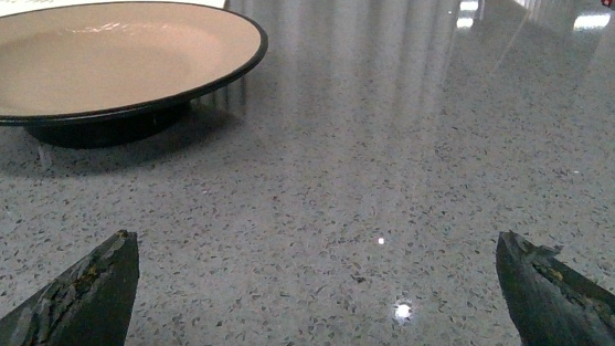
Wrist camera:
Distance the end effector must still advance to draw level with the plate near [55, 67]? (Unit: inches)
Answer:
9.0 in
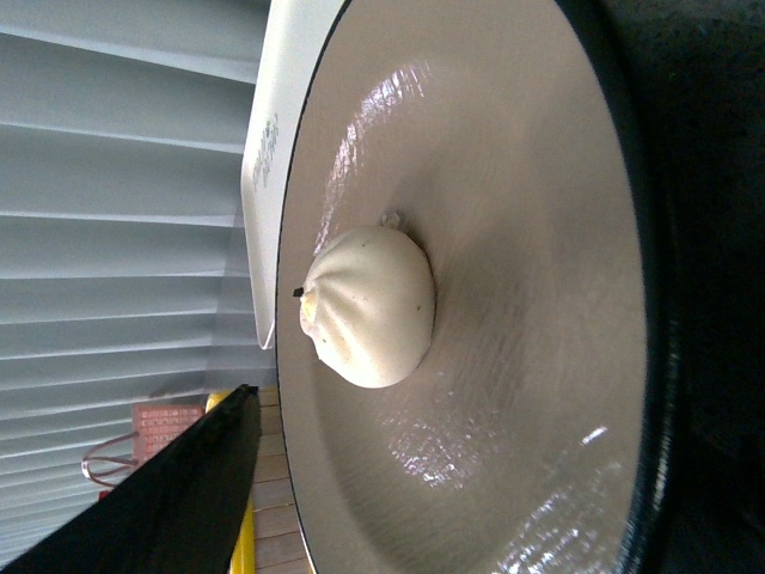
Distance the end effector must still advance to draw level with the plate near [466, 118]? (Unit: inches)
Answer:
2.6 in
